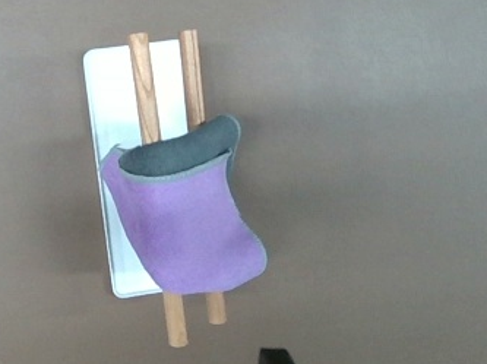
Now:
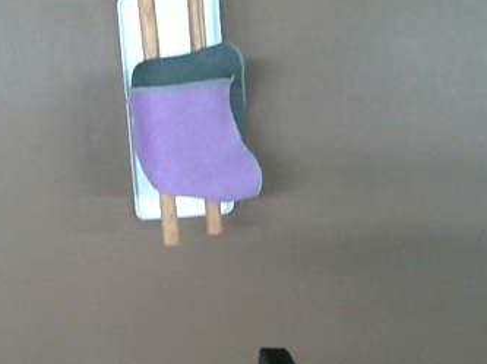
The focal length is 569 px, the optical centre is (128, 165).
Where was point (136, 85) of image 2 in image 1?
[136, 172]
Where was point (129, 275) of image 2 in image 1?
[107, 356]
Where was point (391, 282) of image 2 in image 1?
[371, 334]
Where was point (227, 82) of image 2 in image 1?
[226, 157]
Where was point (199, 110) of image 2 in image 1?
[204, 194]
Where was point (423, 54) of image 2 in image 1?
[397, 106]
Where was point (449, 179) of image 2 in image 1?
[423, 228]
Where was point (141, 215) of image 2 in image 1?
[118, 293]
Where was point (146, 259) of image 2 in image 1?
[125, 337]
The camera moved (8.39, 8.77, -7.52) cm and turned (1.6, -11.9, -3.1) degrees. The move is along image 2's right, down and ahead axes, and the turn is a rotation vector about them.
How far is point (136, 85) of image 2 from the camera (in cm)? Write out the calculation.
In image 1: (136, 172)
Lens distortion: small
With the camera's turn undone = (136, 172) rotated by (-1.6, 11.9, 3.1) degrees = (255, 192)
Shift in x = 255 − 136 = 119 px
Pixels from centre = 255 − 128 = 127 px
Depth = (focal length × move right − pixels from centre × move ahead) / shift = (569 × 8.39 − 127 × (-7.52)) / 119 = (4773.91 − (-955.04)) / 119 = 5728.95 / 119 = 48.1 cm
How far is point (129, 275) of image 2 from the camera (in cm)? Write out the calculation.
In image 1: (107, 356)
Lens distortion: small
With the camera's turn undone = (107, 356) rotated by (-1.6, 11.9, 3.1) degrees = (215, 378)
Shift in y = 378 − 275 = 103 px
Pixels from centre = 378 − 165 = 213 px
Depth = (focal length × move down − pixels from centre × move ahead) / shift = (569 × 8.77 − 213 × (-7.52)) / 103 = (4990.13 − (-1601.76)) / 103 = 6591.89 / 103 = 64.0 cm
